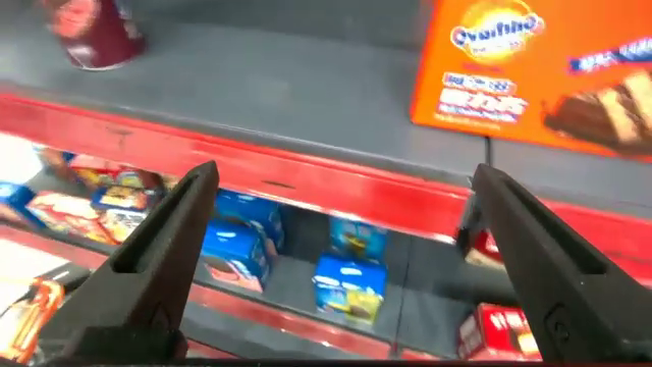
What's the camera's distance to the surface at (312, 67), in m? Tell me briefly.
0.290 m from the camera.
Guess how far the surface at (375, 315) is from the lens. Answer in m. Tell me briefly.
It's roughly 0.512 m from the lens.
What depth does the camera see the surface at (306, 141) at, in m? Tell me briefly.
Close to 0.237 m.
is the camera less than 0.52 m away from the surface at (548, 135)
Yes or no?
Yes
